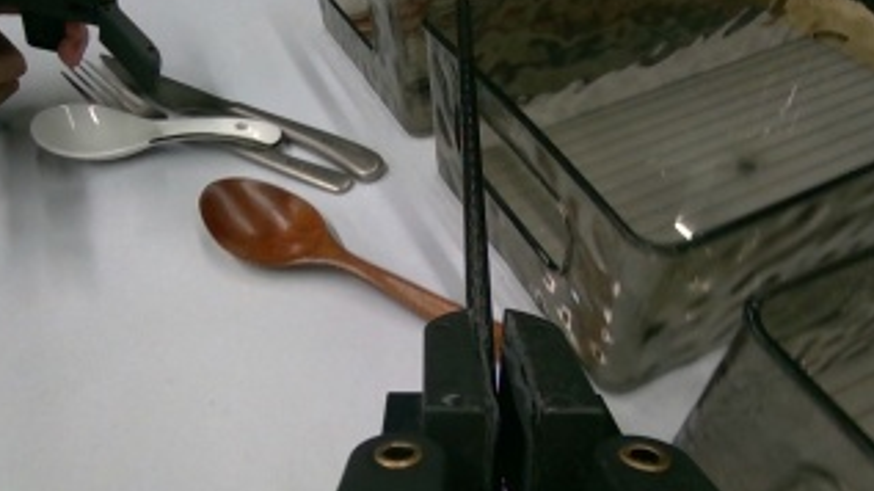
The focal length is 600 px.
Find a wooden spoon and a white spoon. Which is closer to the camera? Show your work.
Wooden spoon: at (266, 224), depth ≈ 26.2 cm
White spoon: at (84, 131), depth ≈ 32.3 cm
Comparison: 26.2 < 32.3
Answer: wooden spoon
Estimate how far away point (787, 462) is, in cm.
14.0
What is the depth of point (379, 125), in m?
0.328
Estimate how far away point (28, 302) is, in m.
0.269
